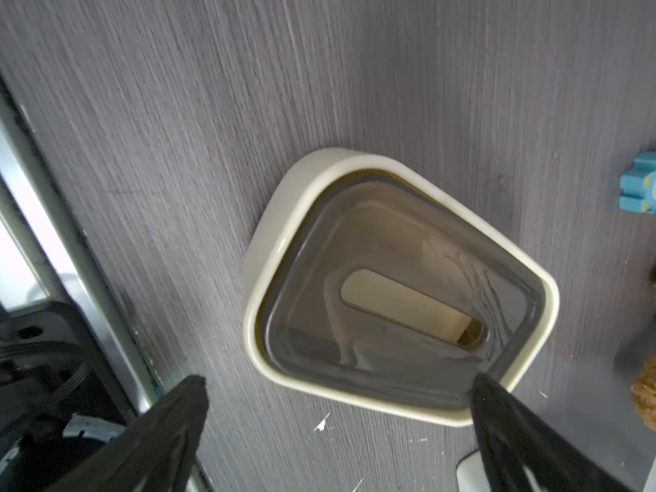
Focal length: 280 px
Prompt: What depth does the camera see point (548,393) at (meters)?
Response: Its depth is about 0.341 m.

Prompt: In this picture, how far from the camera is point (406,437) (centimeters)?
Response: That's 28.9 cm.

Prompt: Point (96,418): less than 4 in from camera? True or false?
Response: false

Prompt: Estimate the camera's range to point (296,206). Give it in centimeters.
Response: It's 11.5 cm away.

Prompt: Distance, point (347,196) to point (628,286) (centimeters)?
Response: They're about 41.1 cm apart.

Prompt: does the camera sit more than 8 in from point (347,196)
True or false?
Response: false

